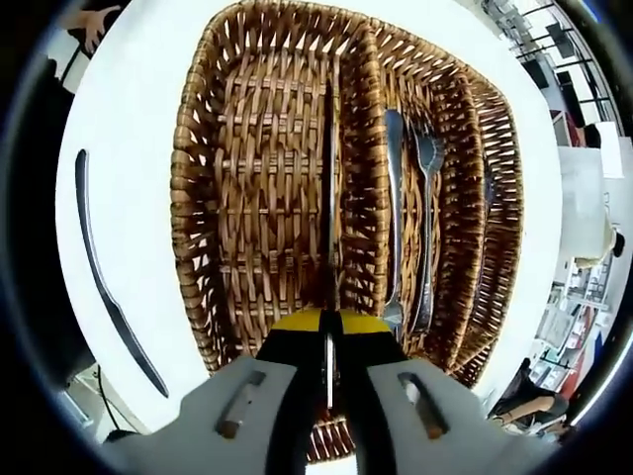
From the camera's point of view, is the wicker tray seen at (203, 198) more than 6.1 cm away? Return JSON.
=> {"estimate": true}
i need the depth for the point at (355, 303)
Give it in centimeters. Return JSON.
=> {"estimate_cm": 11.4}
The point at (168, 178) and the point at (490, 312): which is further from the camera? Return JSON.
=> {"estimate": "point at (490, 312)"}
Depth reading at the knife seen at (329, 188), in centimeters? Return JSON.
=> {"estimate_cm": 12.4}
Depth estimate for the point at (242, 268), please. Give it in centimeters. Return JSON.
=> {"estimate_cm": 11.4}
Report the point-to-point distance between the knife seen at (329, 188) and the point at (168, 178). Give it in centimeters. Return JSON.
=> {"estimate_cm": 10.3}
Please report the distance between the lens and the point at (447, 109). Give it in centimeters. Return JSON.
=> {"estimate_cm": 12.9}
